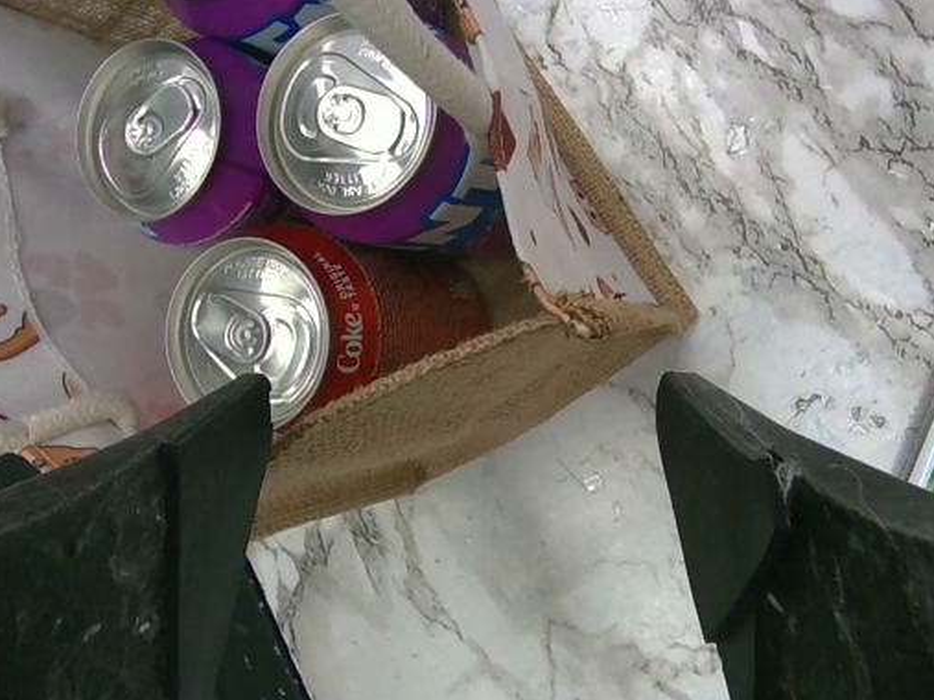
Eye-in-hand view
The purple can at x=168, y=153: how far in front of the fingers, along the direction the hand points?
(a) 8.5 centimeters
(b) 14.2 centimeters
a

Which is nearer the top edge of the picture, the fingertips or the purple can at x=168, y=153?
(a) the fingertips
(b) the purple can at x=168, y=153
b

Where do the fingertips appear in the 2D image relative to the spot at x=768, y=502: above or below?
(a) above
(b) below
a

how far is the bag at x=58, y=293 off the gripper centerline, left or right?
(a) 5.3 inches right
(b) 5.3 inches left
b

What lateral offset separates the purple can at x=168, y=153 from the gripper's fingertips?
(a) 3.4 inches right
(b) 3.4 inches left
b

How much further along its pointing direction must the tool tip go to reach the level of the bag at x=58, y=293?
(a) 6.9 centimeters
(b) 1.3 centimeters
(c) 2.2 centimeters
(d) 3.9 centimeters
a

